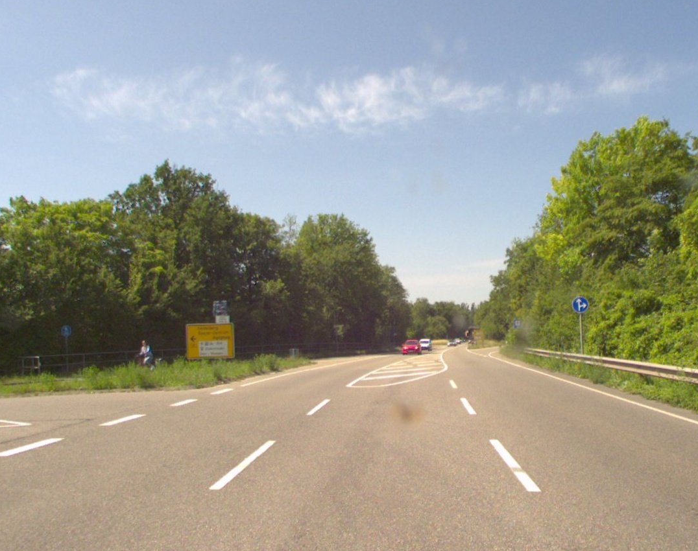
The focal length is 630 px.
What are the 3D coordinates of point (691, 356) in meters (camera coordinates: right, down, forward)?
(10.26, 2.39, 17.97)

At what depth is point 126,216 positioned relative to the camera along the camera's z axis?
48.0 m

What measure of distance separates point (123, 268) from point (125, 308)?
9.44 metres

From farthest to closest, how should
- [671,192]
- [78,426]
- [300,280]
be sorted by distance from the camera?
[300,280] → [671,192] → [78,426]

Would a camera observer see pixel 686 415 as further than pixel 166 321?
No

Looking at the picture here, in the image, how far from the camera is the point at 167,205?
49617mm

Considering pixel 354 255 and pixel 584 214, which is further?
pixel 354 255

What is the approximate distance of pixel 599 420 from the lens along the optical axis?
1024 cm

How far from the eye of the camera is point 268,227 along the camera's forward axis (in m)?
58.8

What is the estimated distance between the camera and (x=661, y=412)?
11.0 meters

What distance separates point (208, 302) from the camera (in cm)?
4720

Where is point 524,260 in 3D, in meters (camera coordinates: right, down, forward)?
(15.45, -1.25, 54.35)

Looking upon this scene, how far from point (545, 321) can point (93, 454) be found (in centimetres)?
3127

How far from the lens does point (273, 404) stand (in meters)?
13.9

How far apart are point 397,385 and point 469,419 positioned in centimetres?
834

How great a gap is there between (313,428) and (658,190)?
2644 cm

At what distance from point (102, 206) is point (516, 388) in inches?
1376

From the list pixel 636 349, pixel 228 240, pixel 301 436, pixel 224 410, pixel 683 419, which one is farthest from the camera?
pixel 228 240

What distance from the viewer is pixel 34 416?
13.2m

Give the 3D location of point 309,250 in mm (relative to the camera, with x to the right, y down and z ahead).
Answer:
(-4282, -2585, 71905)

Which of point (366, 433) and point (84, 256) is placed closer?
point (366, 433)

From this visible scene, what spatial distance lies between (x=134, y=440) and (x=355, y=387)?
31.1 ft

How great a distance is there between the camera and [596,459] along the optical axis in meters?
7.02
